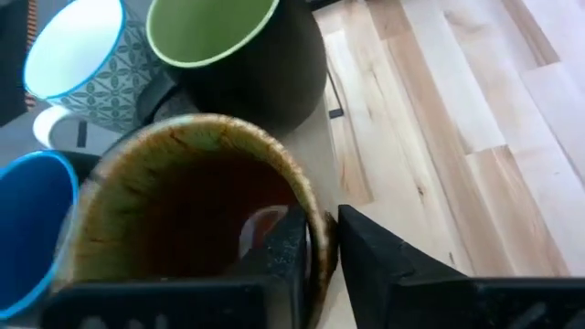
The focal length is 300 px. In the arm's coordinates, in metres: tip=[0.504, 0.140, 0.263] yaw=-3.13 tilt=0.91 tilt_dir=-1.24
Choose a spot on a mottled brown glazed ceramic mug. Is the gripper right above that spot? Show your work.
Mottled brown glazed ceramic mug: at (196, 215)
Where the gripper would land: (322, 218)
Offset right in the image ~ -0.078 m
Offset up in the image ~ 0.019 m
Image right, in the arm's axes = (cos(yaw), sin(yaw)) = (cos(-3.13), sin(-3.13)) = (-1.000, -0.012)
Image up, in the arm's axes = (-sin(yaw), cos(yaw)) = (0.012, -1.000)
Move = offset right * image right + offset up * image up = -0.078 * (-1.000, -0.012) + 0.019 * (0.012, -1.000) = (0.078, -0.018) m
Target = tip + move = (0.504, 0.140) + (0.078, -0.018) = (0.582, 0.122) m
Distance to move = sqrt(0.078**2 + (-0.018)**2) = 0.080 m
Lined up (within 0.02 m)? 0.080 >= 0.02, so no
